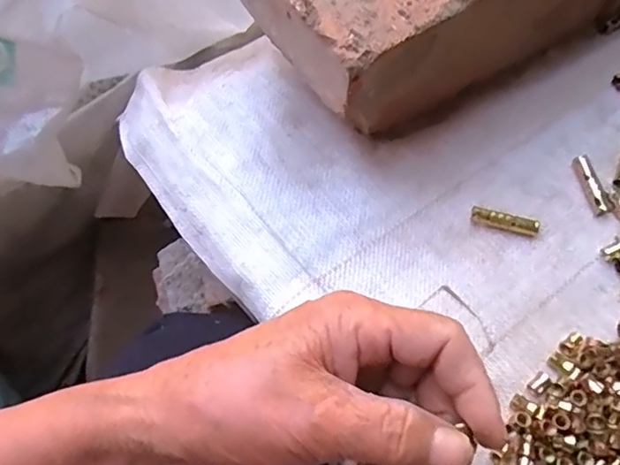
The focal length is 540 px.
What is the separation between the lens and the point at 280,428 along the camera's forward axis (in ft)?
0.61

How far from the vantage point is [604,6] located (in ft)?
1.27

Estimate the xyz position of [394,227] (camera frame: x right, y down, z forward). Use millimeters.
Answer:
(50, -3, 324)

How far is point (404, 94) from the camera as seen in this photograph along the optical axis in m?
0.31

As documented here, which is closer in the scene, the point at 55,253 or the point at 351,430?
the point at 351,430

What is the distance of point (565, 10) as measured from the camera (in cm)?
35.8

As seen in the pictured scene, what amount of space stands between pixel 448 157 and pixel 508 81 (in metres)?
0.08

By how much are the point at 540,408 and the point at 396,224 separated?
125 millimetres

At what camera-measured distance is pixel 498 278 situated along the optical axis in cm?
31.7

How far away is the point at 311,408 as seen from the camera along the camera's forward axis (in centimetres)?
18.7

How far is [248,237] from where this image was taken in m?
0.32

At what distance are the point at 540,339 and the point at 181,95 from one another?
27.2 cm

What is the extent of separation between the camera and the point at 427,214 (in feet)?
1.08

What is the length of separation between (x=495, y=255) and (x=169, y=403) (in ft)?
0.69

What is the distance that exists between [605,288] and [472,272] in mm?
78

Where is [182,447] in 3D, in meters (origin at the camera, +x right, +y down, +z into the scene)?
(-0.046, 0.077, 0.194)

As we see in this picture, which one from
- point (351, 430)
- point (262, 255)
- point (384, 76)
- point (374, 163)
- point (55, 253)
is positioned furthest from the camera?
point (55, 253)

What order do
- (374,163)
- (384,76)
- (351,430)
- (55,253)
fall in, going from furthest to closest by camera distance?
(55,253) → (374,163) → (384,76) → (351,430)

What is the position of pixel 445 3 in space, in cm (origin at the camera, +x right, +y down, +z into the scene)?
(6.6, -11.2, 26.6)

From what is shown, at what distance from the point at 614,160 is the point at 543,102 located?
0.06 metres

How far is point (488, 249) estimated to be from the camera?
325 mm

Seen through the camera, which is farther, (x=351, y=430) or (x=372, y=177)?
(x=372, y=177)
